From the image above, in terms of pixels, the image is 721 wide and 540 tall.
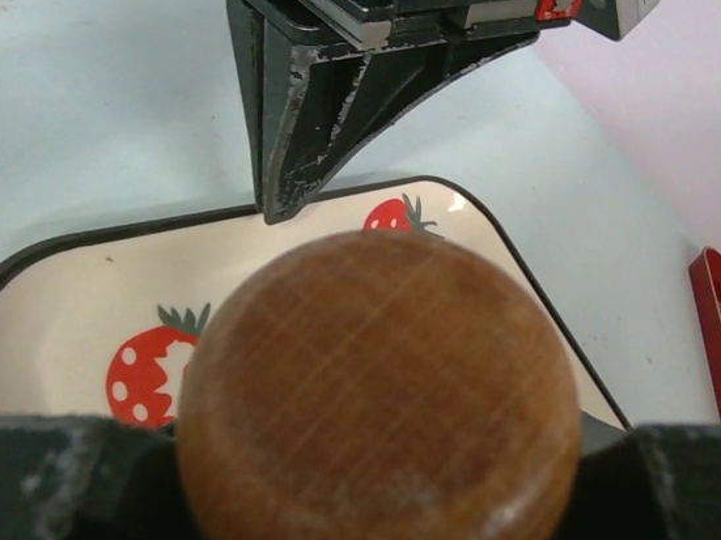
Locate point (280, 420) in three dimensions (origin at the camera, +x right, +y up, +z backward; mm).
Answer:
(-9, -16, -62)

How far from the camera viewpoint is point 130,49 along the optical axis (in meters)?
0.264

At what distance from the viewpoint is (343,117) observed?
0.626 ft

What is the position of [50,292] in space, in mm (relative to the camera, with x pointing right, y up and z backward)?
(-97, -7, -181)

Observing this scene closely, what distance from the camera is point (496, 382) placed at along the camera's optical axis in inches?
2.53

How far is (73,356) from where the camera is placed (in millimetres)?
179

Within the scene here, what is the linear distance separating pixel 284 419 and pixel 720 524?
4.1 centimetres

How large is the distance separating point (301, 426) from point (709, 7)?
0.574m

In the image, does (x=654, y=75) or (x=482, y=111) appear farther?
(x=654, y=75)

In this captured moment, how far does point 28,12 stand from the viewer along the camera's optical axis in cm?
24.3

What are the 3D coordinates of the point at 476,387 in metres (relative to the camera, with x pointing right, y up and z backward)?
(0.013, -0.013, -0.063)

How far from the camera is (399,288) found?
0.072m

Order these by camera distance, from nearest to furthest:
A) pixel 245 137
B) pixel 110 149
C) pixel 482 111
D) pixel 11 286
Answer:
pixel 11 286, pixel 110 149, pixel 245 137, pixel 482 111

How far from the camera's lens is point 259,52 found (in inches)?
7.13

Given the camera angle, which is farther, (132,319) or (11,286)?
(132,319)

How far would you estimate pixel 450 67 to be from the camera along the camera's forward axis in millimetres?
197

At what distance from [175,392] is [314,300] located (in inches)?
5.37

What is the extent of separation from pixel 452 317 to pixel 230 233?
176mm

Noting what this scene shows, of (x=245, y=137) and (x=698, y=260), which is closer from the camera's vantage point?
(x=245, y=137)

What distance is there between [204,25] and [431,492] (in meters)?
0.302

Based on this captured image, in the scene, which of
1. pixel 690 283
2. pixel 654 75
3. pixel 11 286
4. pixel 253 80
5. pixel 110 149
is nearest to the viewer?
pixel 11 286

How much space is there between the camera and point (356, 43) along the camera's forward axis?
14.8 centimetres

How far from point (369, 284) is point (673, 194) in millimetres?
589
